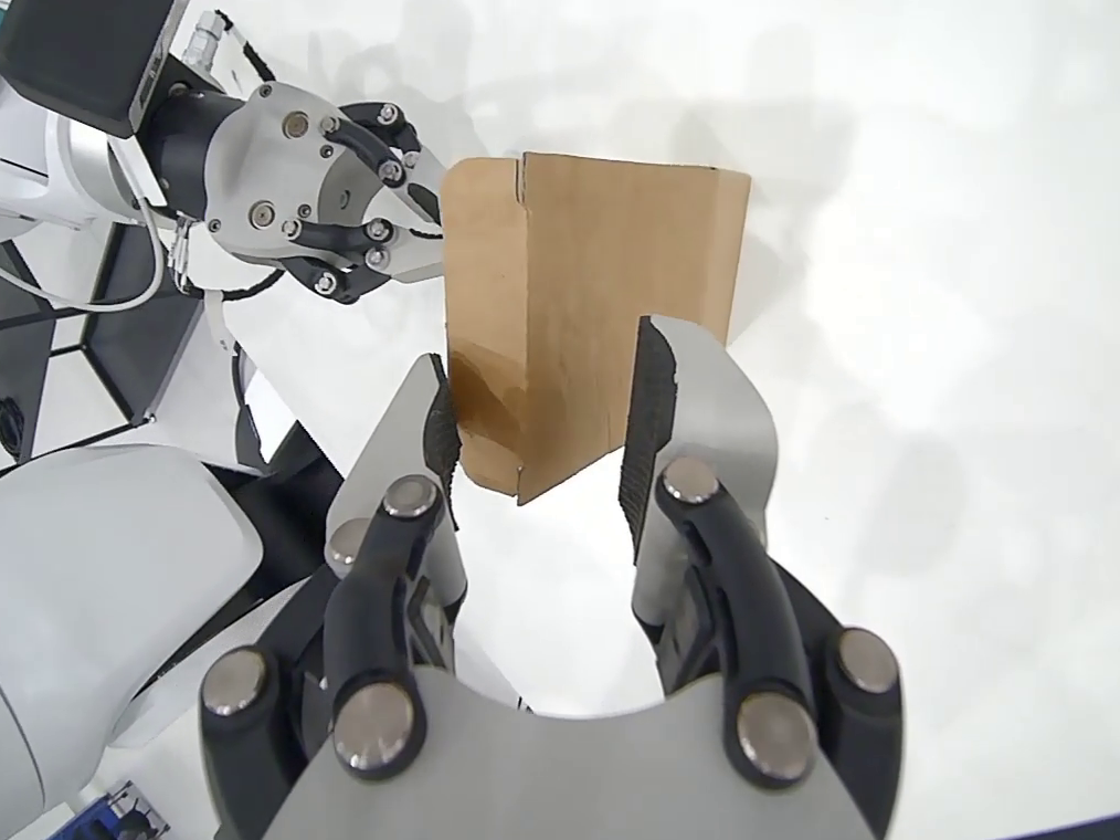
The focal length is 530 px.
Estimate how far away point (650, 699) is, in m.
0.34
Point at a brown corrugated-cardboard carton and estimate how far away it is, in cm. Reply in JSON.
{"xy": [561, 251], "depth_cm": 12.3}
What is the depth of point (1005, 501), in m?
0.22
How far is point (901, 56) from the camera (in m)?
0.19
